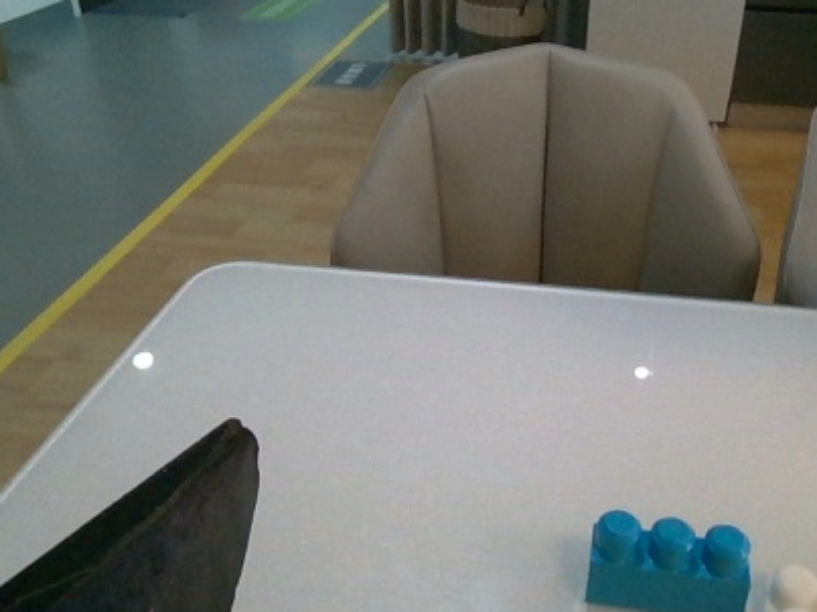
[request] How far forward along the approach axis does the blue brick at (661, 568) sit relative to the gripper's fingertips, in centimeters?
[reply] 25.1 cm
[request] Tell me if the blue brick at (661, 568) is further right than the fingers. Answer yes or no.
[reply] yes
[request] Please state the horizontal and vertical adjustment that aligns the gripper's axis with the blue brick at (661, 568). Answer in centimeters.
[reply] 8.1 cm right, 31.3 cm down
